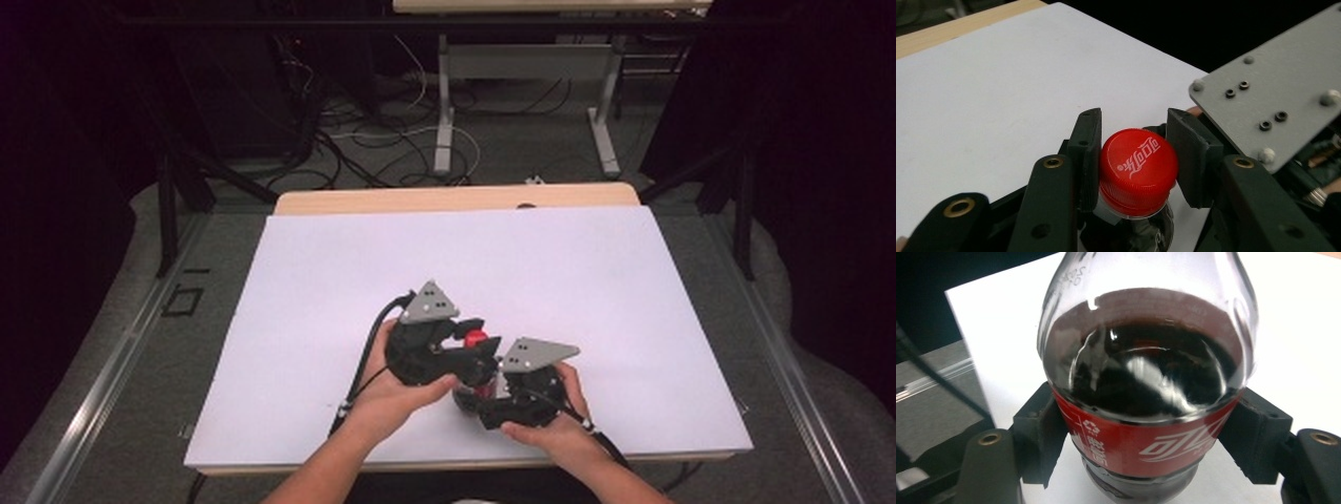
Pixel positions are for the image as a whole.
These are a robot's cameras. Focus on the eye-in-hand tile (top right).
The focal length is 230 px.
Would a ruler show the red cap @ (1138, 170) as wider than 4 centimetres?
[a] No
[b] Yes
a
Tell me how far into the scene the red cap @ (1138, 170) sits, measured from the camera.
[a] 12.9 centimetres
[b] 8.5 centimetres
b
